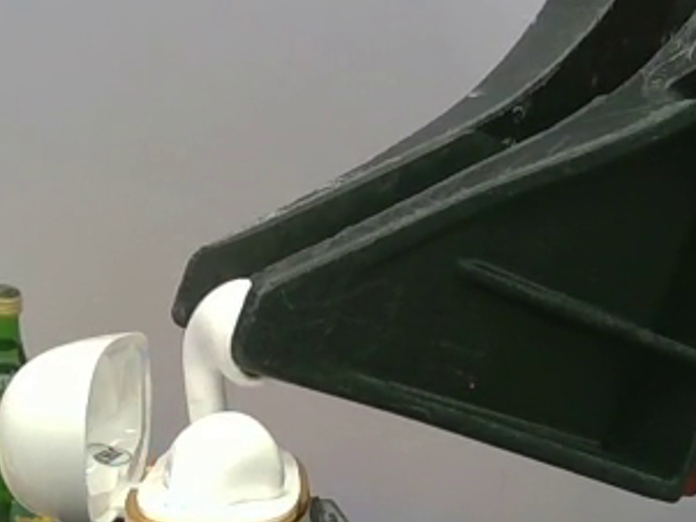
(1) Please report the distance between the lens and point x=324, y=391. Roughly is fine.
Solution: about 5 in
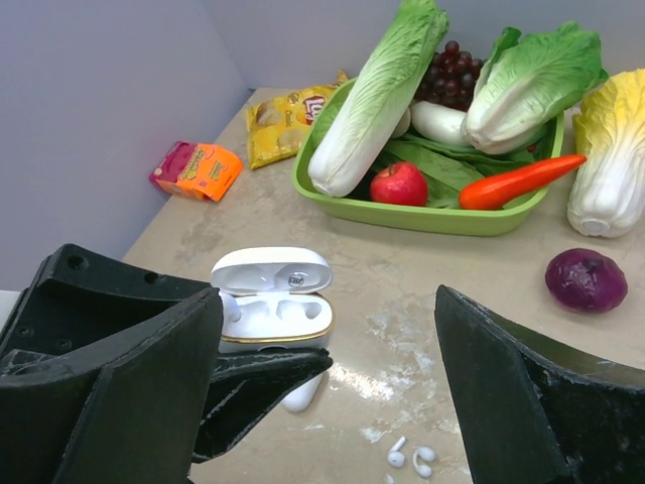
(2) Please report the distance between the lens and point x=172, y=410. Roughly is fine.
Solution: about 4 in
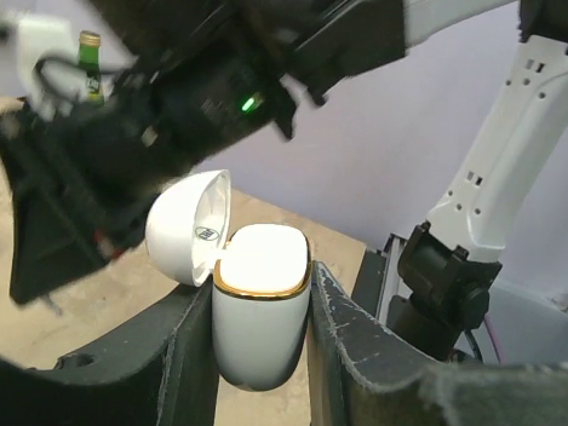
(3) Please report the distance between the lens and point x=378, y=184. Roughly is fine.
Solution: about 30 in
